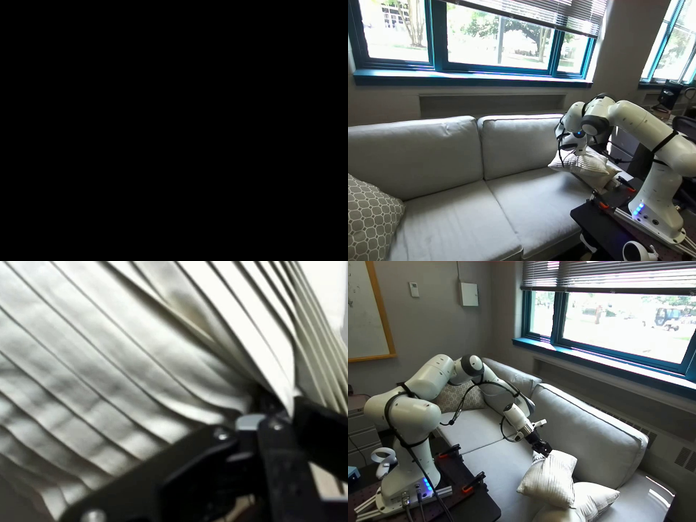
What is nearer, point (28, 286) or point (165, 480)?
point (165, 480)

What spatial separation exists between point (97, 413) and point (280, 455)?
0.224 feet

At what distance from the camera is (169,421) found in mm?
146

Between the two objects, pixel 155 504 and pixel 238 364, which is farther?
pixel 238 364

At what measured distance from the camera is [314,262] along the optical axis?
407 millimetres

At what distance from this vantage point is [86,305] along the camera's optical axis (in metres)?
0.13

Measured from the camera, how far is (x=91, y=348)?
136 mm

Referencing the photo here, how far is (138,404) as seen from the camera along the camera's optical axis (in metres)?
0.14

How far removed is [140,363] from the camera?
13.8 centimetres

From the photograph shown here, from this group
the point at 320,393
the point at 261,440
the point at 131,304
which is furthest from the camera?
the point at 320,393

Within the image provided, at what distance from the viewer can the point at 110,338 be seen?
135 mm

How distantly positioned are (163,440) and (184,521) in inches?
1.57

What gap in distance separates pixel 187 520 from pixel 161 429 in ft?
0.13

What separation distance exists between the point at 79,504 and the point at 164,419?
0.187ft

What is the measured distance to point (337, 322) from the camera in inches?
16.00

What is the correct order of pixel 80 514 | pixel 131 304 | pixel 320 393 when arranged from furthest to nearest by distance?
1. pixel 320 393
2. pixel 131 304
3. pixel 80 514

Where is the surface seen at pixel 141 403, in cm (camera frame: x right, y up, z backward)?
(-1.1, -0.4, -14.2)

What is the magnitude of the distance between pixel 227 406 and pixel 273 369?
22 mm

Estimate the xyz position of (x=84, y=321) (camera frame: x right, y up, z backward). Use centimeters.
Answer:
(-3.0, 2.4, -13.4)

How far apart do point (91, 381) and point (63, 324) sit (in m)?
0.02

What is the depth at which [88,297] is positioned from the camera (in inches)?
5.28

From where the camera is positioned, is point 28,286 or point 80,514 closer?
point 80,514

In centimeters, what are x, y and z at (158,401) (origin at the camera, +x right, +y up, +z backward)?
(-0.5, -0.4, -14.2)
